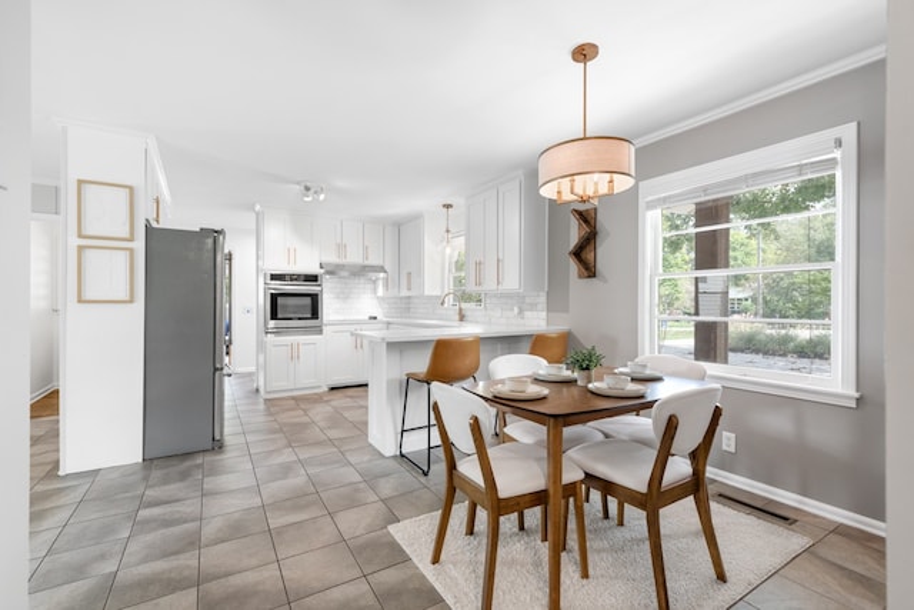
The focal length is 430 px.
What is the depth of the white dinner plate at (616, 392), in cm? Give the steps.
Opposite edges: (587, 388), (646, 391)
True size ≈ 27.6 cm
Size in the image = √((646 − 587)² + (391 − 388)²) = 59 px
Depth = focal length × true size ÷ size in the image = 430 × 27.6 ÷ 59 = 201.2 cm
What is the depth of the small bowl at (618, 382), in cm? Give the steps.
Opposite edges: (603, 380), (631, 382)
True size ≈ 13.4 cm
Size in the image = √((631 − 603)² + (382 − 380)²) = 28 px
Depth = focal length × true size ÷ size in the image = 430 × 13.4 ÷ 28 = 205.8 cm
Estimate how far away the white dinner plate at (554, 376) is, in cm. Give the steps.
Opposite edges: (532, 376), (576, 376)
True size ≈ 23.6 cm
Size in the image = 576 − 532 = 44 px
Depth = focal length × true size ÷ size in the image = 430 × 23.6 ÷ 44 = 230.6 cm
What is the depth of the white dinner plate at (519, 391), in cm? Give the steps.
Opposite edges: (490, 388), (548, 392)
True size ≈ 26.2 cm
Size in the image = √((548 − 490)² + (392 − 388)²) = 58 px
Depth = focal length × true size ÷ size in the image = 430 × 26.2 ÷ 58 = 194.2 cm
